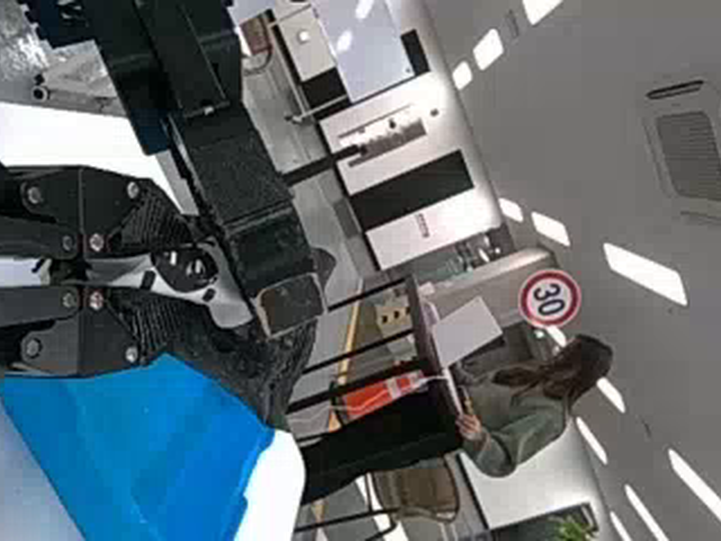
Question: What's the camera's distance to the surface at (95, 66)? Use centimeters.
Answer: 180 centimeters

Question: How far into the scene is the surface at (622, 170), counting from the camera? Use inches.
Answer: 143 inches

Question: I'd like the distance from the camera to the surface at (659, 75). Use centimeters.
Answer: 283 centimeters

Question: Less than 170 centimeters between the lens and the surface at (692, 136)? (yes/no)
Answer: no

